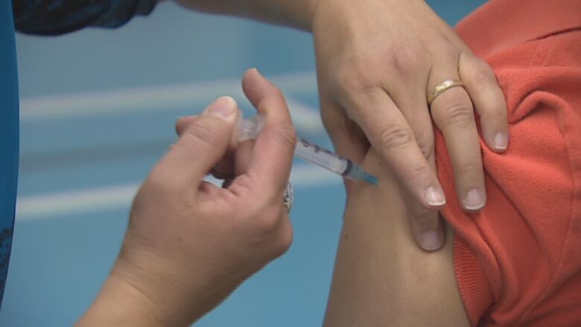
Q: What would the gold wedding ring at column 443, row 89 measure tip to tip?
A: About 0.019 m.
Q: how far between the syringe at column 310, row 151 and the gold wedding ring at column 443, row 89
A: About 0.079 m.
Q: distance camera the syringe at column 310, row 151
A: About 0.697 m.
